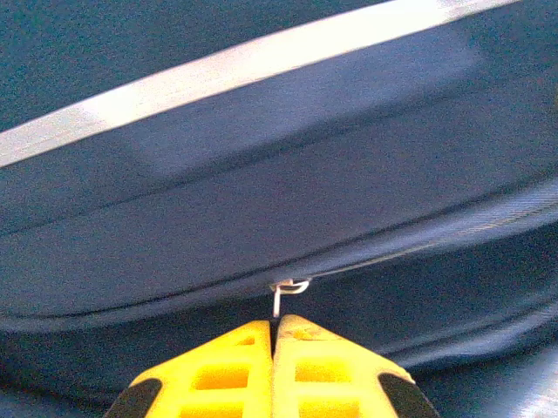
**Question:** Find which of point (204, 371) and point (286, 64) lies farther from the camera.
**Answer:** point (286, 64)

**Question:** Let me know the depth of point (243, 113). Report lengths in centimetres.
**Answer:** 9.8 cm

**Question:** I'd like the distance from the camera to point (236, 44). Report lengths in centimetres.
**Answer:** 9.5 cm

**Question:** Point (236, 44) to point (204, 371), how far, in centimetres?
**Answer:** 8.3 cm

